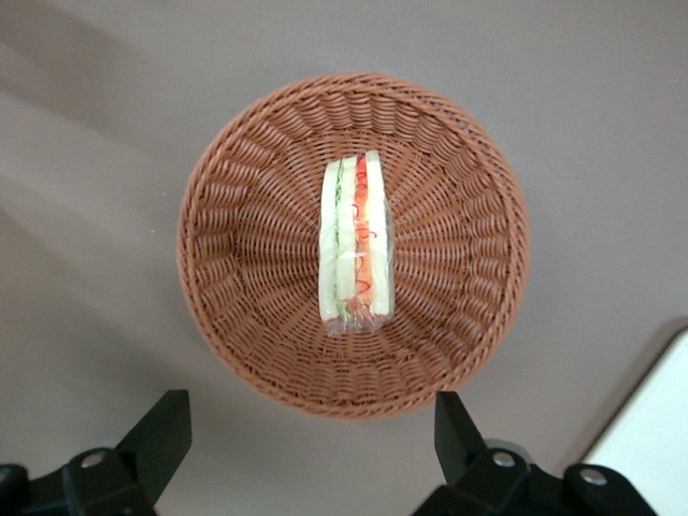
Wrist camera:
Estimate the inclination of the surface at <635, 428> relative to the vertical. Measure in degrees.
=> Approximately 89 degrees.
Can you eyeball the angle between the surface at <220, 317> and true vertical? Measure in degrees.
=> Approximately 33 degrees.
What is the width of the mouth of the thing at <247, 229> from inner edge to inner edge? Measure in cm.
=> Approximately 27 cm.
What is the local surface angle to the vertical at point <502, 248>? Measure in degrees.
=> Approximately 26 degrees.
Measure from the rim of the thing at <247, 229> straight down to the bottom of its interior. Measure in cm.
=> Approximately 5 cm.
